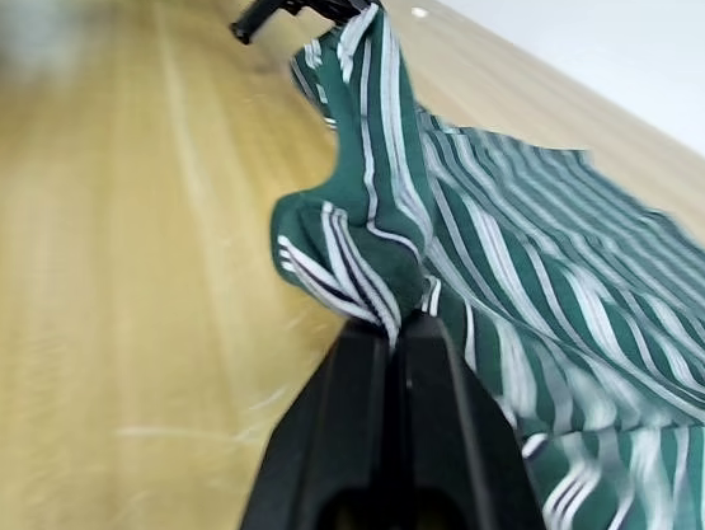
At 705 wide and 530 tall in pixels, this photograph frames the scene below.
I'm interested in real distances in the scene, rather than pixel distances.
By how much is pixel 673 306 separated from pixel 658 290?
1.5 centimetres

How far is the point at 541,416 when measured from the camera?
0.145m

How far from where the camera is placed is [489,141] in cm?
35.7

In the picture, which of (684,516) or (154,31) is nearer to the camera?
(684,516)

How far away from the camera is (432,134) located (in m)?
0.323

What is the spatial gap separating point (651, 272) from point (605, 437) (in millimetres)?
173

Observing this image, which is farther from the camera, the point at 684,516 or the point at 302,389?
the point at 684,516

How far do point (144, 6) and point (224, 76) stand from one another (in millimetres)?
149

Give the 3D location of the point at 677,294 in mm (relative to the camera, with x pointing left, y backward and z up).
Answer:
(-216, -252, -20)

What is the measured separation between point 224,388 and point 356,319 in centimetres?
8.3

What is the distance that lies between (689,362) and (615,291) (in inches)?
2.03

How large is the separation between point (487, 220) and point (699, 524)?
0.173 m

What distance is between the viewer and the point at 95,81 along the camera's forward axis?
26.4 cm

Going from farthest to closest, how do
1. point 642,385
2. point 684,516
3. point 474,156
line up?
point 474,156, point 642,385, point 684,516

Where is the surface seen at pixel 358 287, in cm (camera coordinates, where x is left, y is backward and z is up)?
(-0.1, -8.3, -0.5)

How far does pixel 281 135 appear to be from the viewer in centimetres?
27.0

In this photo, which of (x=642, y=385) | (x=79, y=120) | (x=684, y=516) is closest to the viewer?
(x=684, y=516)

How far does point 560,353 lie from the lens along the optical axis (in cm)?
17.2

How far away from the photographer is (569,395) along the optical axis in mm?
156

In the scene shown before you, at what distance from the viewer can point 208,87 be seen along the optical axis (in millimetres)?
298

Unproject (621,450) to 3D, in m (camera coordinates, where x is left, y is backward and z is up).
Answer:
(-0.105, -0.145, -0.072)

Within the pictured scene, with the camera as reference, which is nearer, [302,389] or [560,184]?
[302,389]

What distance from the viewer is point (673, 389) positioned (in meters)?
0.180
